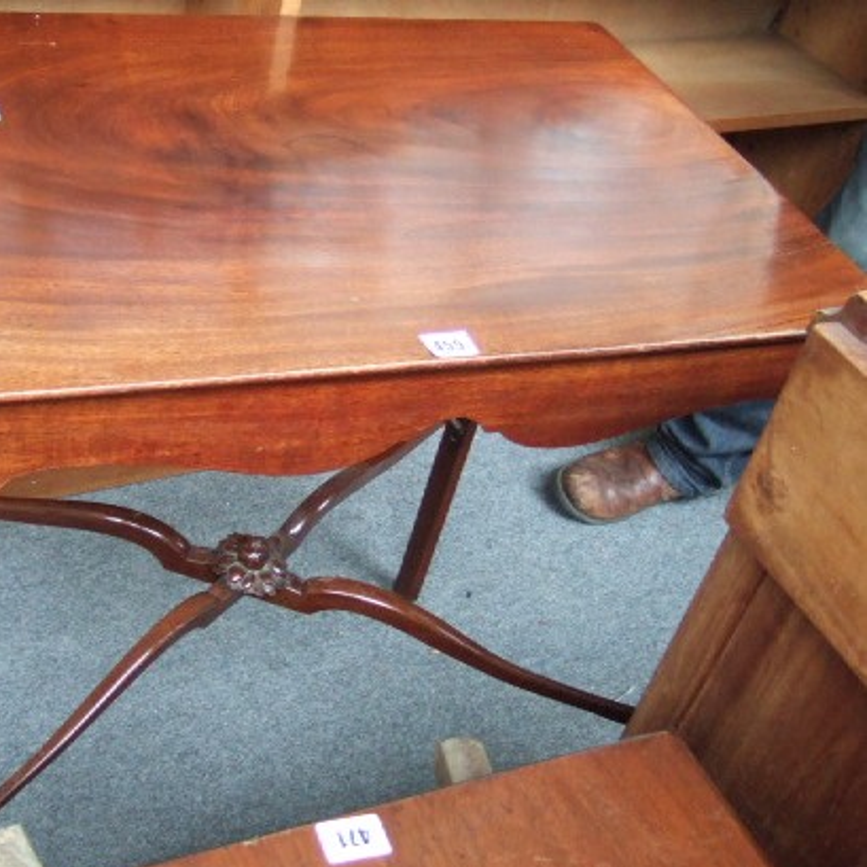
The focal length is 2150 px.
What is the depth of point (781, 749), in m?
1.752
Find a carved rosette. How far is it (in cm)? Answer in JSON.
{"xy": [253, 564], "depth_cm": 216.7}
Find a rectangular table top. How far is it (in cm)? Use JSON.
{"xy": [280, 198], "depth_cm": 187.5}
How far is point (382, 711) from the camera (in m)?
2.460
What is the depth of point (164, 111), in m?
1.951
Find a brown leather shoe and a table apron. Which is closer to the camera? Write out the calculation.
Brown leather shoe: pixel (611, 484), depth ≈ 284.9 cm
Table apron: pixel (348, 412), depth ≈ 175.6 cm
Compare the depths: 175.6 < 284.9
Closer: table apron
